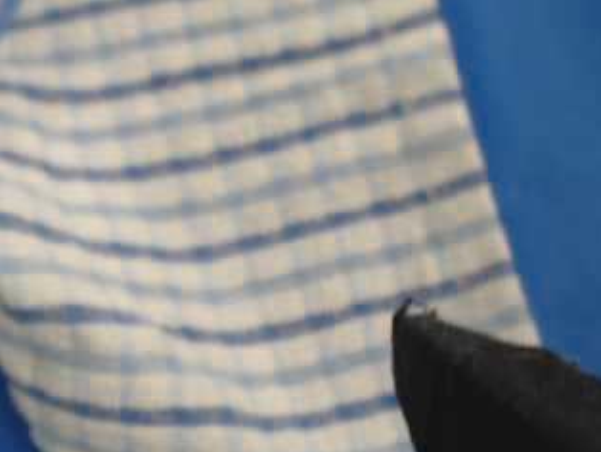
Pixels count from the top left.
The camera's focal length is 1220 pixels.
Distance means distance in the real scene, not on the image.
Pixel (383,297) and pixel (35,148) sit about 108 mm from each other.
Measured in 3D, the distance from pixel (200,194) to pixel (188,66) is 40 mm.
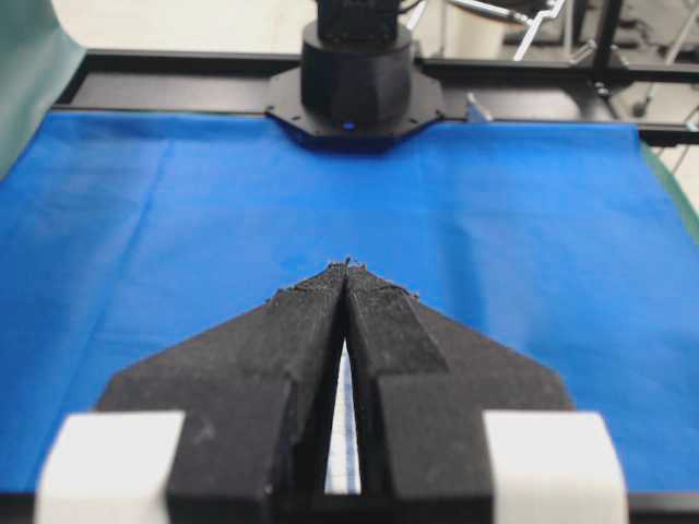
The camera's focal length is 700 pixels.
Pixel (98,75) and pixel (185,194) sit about 394 mm from each other.
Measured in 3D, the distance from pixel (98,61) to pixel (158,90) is 126 mm.
